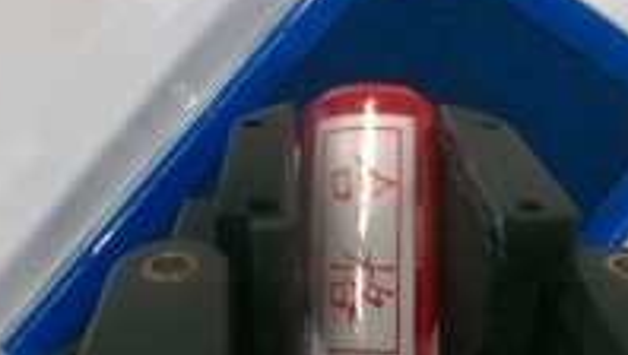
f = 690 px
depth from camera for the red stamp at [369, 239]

About 4.1 inches.

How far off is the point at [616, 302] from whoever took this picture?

About 2.9 inches.

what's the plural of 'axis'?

Axes

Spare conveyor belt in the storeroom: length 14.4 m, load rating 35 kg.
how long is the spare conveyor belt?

14.4 m

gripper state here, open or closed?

The gripper is closed on an object.

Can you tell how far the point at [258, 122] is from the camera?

About 4.4 inches.

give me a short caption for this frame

Gripper holding a red, labelled cylinder over a blue box

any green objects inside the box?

No, none visible.

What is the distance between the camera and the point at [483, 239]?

About 3.4 inches.

